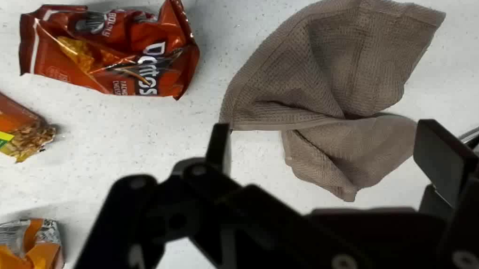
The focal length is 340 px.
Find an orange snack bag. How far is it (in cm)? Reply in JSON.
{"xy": [120, 51], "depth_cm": 28.3}
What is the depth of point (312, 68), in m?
0.370
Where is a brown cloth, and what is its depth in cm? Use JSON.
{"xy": [323, 75], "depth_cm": 38.0}
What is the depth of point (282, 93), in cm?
37.7
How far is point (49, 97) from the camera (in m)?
0.344
